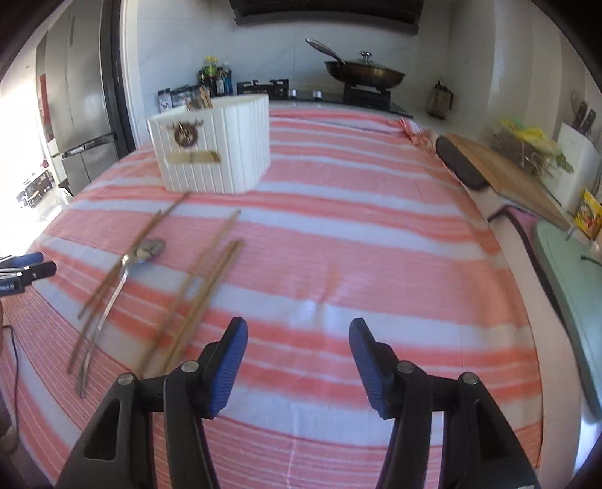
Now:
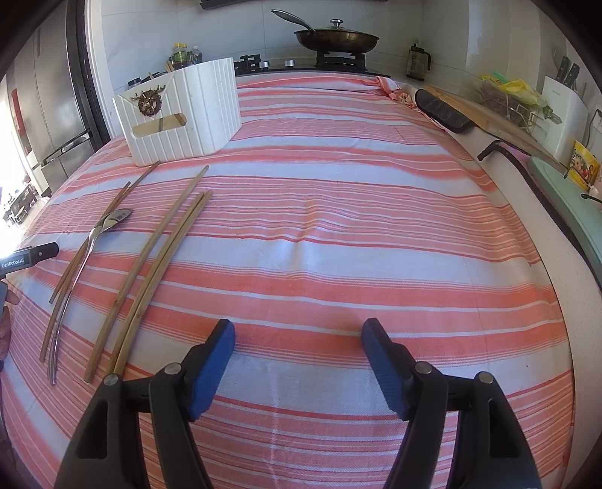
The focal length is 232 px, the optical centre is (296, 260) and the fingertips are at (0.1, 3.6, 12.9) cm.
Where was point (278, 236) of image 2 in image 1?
[304, 295]
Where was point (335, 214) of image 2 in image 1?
[355, 277]
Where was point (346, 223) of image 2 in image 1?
[363, 287]
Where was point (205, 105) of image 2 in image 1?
[240, 146]
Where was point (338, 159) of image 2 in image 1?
[361, 218]
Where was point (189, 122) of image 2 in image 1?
[223, 160]
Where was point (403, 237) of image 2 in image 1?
[409, 304]
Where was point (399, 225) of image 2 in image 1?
[408, 291]
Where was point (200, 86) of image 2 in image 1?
[238, 127]
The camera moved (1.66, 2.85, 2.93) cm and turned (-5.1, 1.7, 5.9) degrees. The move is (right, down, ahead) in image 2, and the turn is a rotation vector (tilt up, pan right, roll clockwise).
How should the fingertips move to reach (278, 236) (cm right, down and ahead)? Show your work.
Match in image 1: (304, 295)
Lens distortion: small
Corrected for the turn = (304, 295) rotated by (5.1, -1.7, -5.9) degrees = (300, 273)
Disparity in y = 273 - 236 = 37 px
Pixels from centre = 273 - 260 = 13 px
Depth = (focal length * move down - pixels from centre * move ahead) / disparity = (232 * 2.85 - 13 * 2.93) / 37 = (661.2 - 38.09) / 37 = 623.11 / 37 = 16.8 cm
Right of the camera = (x - centre x) * depth / focal length = (278 - 296) * 16.8 / 232 = -1.3 cm
Down from the camera = (y - centre y) * depth / focal length = (236 - 260) * 16.8 / 232 = -1.7 cm
From the fingertips = (right, down, depth) - fingertips = (-1.3, -1.7, 16.8) - (0.1, 3.6, 12.9) = (-1.4, -5.3, 3.9) cm
Is that point where the fingertips would close? no
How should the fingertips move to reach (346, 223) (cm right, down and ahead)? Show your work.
Match in image 1: (363, 287)
Lens distortion: small
Corrected for the turn = (363, 287) rotated by (5.1, -1.7, -5.9) degrees = (357, 260)
Disparity in y = 260 - 223 = 37 px
Pixels from centre = 260 - 260 = 0 px
Depth = (focal length * move down - pixels from centre * move ahead) / disparity = (232 * 2.85 - 0 * 2.93) / 37 = (661.2 - 0) / 37 = 661.2 / 37 = 17.9 cm
Right of the camera = (x - centre x) * depth / focal length = (346 - 296) * 17.9 / 232 = 3.9 cm
Down from the camera = (y - centre y) * depth / focal length = (223 - 260) * 17.9 / 232 = -2.9 cm
From the fingertips = (right, down, depth) - fingertips = (3.9, -2.9, 17.9) - (0.1, 3.6, 12.9) = (3.8, -6.5, 5.0) cm
Is that point where the fingertips would close? no
